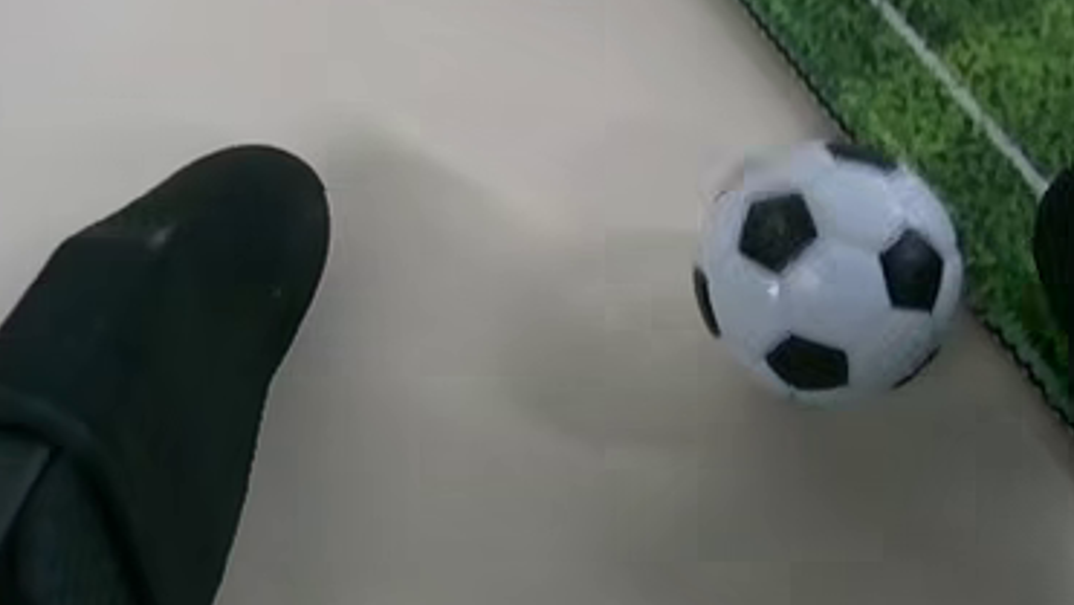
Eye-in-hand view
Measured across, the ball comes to 2.2 cm.
